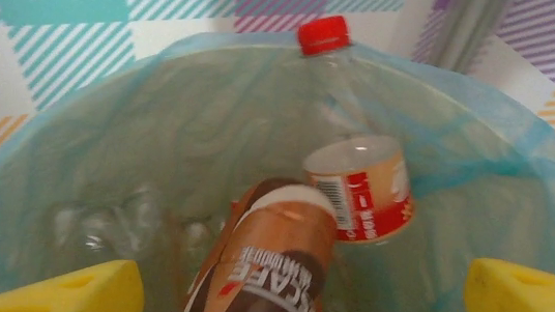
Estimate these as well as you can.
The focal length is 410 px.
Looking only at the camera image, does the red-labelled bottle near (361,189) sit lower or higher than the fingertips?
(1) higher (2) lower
(1)
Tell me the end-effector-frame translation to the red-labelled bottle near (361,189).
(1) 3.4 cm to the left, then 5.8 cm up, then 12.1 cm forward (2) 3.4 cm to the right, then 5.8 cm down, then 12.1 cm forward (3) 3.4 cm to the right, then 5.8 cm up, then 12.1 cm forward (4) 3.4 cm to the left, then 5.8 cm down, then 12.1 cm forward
(2)
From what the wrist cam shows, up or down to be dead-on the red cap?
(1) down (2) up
(2)
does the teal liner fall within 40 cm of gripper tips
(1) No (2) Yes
(2)
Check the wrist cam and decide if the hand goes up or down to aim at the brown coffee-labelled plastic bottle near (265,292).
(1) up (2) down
(2)
